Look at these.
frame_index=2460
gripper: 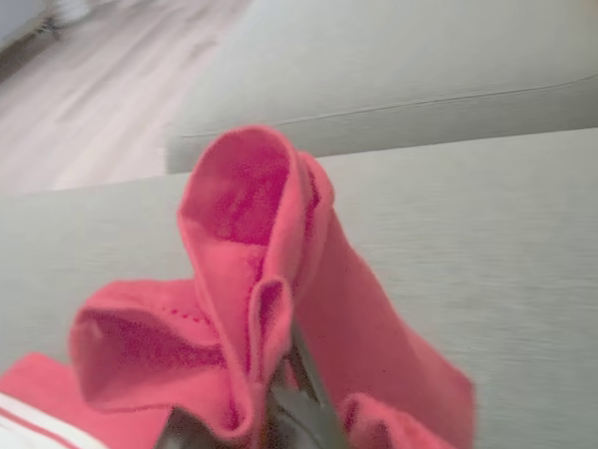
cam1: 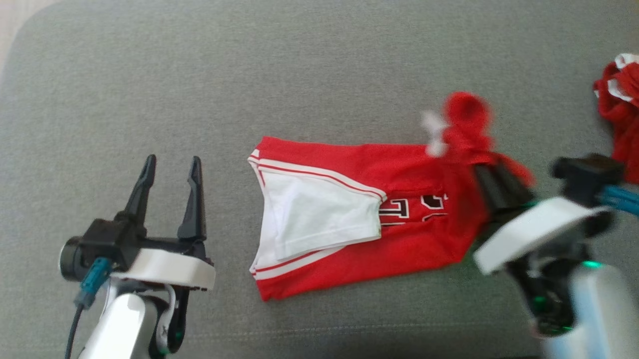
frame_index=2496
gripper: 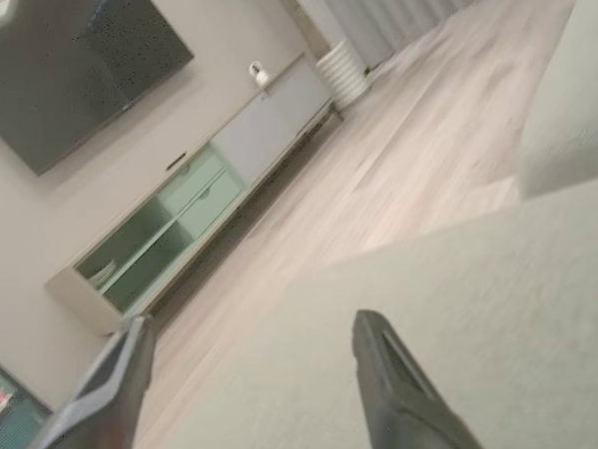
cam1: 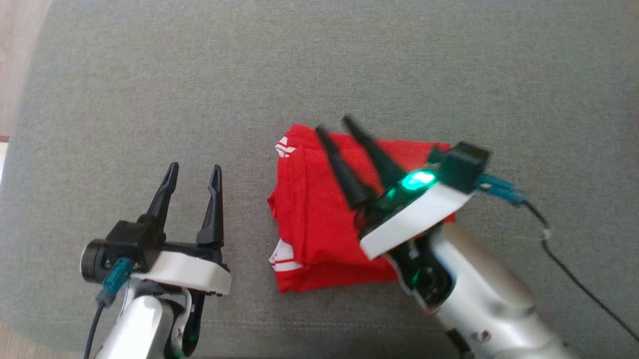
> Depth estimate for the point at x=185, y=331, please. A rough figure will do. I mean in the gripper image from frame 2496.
~197 centimetres
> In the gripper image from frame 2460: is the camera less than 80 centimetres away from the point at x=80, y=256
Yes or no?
Yes
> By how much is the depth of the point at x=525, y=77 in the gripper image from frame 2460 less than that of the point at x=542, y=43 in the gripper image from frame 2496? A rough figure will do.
140 centimetres
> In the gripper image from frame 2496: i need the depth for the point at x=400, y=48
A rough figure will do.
~399 centimetres
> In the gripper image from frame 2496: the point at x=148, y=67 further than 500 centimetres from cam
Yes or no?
No
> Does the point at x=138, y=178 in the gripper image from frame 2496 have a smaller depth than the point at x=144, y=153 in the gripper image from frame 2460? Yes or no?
No
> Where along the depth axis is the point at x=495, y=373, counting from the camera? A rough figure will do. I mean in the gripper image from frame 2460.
~23 centimetres
